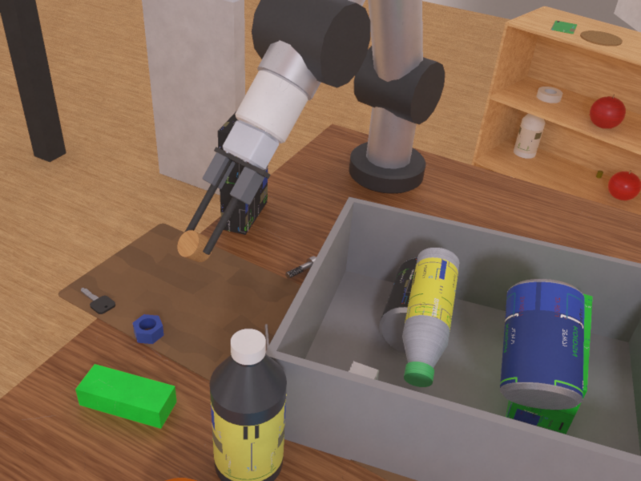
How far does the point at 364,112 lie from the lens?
332.7 centimetres

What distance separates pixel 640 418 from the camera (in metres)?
0.706

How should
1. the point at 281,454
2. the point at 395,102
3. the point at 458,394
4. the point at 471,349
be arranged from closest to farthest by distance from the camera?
the point at 281,454, the point at 458,394, the point at 471,349, the point at 395,102

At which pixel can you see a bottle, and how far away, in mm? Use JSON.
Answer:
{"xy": [248, 411], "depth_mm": 546}

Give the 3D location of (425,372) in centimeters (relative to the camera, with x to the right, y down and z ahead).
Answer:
(10.7, 13.4, 64.1)

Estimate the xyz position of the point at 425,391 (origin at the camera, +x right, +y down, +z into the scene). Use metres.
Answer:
(0.122, 0.175, 0.730)

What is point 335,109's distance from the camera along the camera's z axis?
3.335 meters

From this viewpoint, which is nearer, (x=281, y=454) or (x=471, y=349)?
(x=281, y=454)

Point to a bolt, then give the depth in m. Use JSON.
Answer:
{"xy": [301, 268], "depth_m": 0.875}

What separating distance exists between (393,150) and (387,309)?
378 mm

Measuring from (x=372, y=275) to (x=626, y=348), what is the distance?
33.9 cm

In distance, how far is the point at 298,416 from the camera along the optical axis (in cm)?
64.0

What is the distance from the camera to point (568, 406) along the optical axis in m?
0.594

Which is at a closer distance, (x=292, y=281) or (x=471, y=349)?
(x=471, y=349)

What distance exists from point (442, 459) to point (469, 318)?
0.859 ft

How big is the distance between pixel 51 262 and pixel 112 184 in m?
0.525

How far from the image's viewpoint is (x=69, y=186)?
259.1 cm

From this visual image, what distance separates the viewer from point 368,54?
39.29 inches

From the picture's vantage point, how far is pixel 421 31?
927 millimetres
